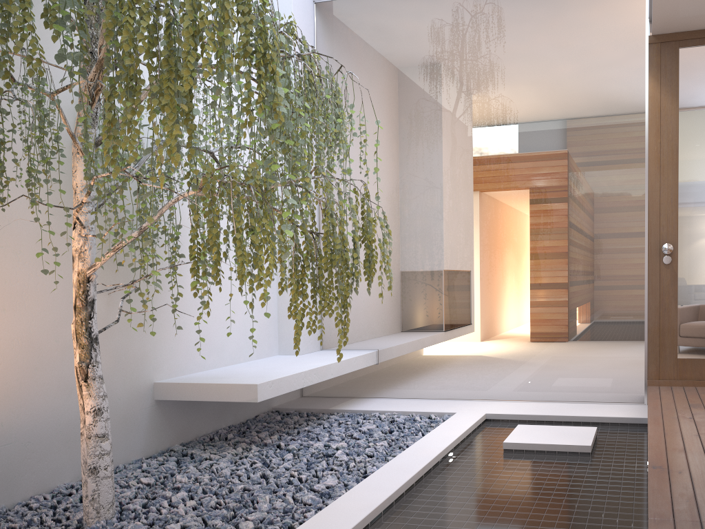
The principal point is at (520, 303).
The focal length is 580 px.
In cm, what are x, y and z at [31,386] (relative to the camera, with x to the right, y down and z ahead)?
(-223, 38, 268)

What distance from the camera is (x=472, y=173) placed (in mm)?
4375

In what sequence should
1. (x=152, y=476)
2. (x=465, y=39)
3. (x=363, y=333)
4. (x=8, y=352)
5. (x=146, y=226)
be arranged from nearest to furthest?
(x=146, y=226) → (x=8, y=352) → (x=152, y=476) → (x=465, y=39) → (x=363, y=333)

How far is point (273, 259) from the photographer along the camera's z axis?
215cm

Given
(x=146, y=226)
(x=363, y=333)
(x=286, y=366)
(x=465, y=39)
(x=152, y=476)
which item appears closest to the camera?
(x=146, y=226)

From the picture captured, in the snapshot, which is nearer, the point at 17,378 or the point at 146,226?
the point at 146,226

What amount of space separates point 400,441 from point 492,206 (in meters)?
1.85

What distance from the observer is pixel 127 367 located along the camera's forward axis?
318cm

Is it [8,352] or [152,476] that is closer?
[8,352]

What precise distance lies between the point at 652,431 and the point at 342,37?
3823mm

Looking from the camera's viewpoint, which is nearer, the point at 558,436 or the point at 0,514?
the point at 0,514

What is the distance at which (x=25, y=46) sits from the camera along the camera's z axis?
2.65 meters

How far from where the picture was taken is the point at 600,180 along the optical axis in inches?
164

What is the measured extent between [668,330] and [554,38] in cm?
227

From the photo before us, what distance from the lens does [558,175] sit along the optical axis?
4.23m

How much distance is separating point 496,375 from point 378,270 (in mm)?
1263

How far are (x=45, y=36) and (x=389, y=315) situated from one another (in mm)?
2601

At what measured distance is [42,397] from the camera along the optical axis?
273 cm

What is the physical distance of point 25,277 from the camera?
2.65 metres

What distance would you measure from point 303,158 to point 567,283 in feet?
7.73

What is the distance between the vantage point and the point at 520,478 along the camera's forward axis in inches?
112

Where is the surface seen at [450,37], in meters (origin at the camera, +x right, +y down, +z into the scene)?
(-0.53, -2.01, 4.36)

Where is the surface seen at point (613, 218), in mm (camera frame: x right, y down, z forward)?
(694, -615, 4156)
